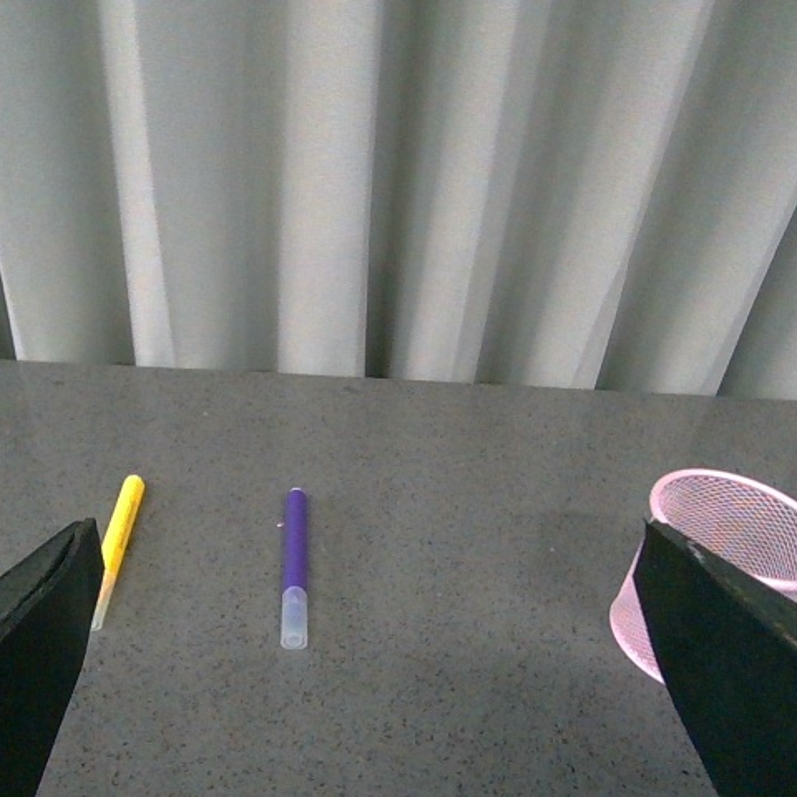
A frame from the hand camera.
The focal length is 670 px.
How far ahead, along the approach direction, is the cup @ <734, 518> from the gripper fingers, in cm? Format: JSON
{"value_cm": 22.6}
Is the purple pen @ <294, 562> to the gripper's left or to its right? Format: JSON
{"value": "left"}
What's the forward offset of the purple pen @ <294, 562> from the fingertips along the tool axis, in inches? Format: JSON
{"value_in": 9.8}
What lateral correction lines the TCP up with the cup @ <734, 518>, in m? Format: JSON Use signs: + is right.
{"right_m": 0.247}
